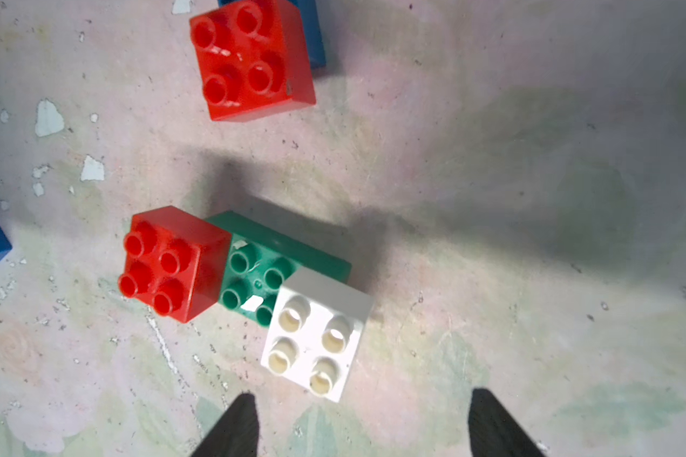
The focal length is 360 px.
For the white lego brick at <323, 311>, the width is three centimetres.
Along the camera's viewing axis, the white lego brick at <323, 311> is twelve centimetres out.
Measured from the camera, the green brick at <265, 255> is fifteen centimetres away.
